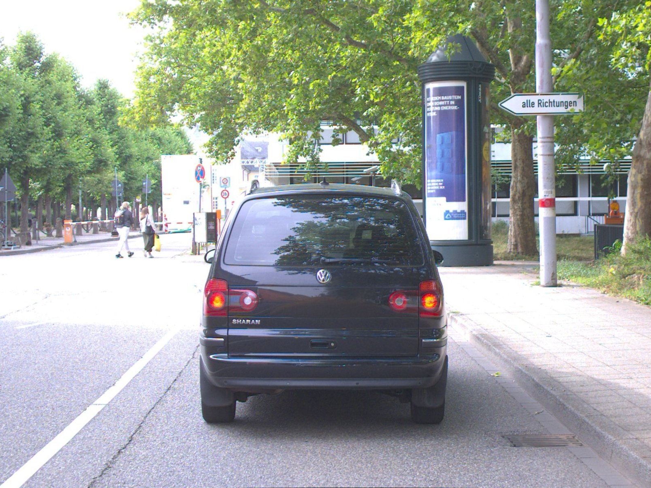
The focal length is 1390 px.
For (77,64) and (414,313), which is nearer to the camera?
(414,313)

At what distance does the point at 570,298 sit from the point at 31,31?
53.9 meters

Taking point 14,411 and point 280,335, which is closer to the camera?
point 280,335

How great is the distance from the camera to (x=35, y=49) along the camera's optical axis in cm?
6936

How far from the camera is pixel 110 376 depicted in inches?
504

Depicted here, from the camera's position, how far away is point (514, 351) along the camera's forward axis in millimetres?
13957

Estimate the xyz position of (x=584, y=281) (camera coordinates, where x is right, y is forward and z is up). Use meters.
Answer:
(4.44, 23.87, -0.64)

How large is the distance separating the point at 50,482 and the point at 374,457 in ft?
6.88

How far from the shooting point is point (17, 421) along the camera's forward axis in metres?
10.1

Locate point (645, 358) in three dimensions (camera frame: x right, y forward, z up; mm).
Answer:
(2979, 12958, -1059)

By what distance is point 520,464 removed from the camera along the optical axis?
8683mm

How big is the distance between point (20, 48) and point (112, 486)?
57880mm

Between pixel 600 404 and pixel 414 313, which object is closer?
pixel 414 313

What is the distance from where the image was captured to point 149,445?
369 inches

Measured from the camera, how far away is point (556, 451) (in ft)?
30.4

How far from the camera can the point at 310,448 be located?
9209mm

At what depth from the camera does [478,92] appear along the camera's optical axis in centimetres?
2992

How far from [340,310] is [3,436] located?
253 cm

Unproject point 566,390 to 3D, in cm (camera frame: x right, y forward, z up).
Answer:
(192, 1107, -116)

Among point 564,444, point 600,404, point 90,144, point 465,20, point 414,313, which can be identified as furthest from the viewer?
point 90,144

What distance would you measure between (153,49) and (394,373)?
4454cm

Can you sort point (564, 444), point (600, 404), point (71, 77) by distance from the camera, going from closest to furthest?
point (564, 444)
point (600, 404)
point (71, 77)

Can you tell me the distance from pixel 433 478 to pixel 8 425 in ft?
11.0
